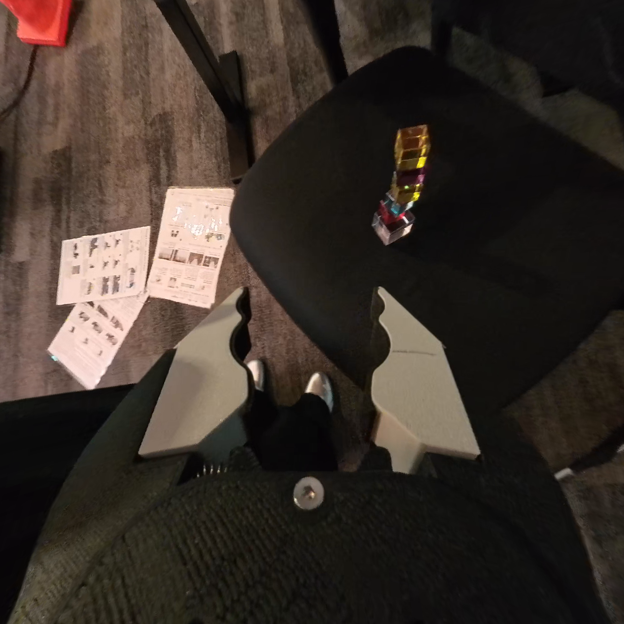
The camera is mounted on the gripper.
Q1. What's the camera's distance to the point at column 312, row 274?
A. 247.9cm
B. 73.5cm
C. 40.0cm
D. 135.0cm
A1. C

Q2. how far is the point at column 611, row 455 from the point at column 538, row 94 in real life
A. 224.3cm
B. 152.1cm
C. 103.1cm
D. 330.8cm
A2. C

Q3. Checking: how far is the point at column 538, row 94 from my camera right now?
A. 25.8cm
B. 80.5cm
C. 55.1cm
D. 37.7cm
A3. B

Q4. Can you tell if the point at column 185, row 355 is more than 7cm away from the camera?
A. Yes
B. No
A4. A

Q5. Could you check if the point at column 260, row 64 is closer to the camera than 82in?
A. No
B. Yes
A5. B

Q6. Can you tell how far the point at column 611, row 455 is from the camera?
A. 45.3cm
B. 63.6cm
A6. B

